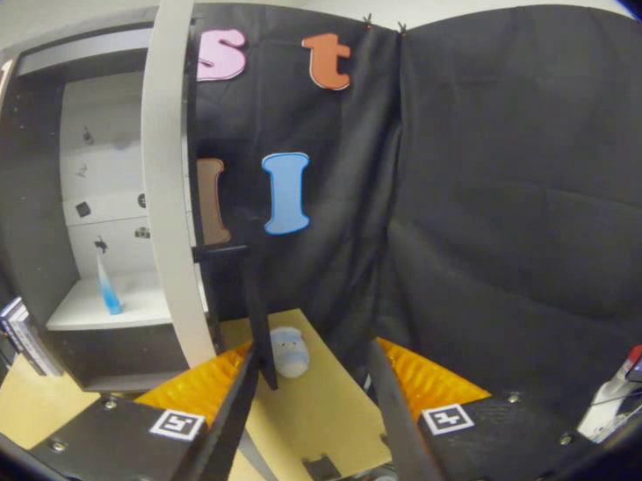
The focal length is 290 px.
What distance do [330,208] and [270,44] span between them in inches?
29.03

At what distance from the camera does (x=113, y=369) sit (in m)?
0.48

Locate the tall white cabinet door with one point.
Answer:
[166,170]

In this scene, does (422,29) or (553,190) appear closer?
(553,190)

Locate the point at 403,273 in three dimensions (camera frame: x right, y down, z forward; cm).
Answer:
(32.0, 14.7, 107.9)

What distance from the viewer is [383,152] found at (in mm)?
1050

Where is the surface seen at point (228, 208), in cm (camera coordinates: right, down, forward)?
(-31.0, -12.3, 92.8)

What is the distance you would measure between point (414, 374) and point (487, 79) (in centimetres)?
92.5

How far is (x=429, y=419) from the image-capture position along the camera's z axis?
6.9 cm

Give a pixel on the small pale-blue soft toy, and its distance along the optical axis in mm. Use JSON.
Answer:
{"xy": [289, 350], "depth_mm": 730}

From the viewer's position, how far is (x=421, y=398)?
3.52 inches

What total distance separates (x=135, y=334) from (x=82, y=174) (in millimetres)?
514

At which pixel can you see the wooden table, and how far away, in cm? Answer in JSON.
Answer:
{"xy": [316, 420], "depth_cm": 54.0}

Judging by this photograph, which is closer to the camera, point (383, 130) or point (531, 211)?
point (531, 211)

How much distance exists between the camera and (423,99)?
2.860ft

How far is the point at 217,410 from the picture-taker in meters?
0.08

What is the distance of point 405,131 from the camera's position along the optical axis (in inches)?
39.17

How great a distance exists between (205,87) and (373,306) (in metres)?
1.23

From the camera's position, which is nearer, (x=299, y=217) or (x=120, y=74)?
(x=120, y=74)

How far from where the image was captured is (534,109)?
53.0 cm
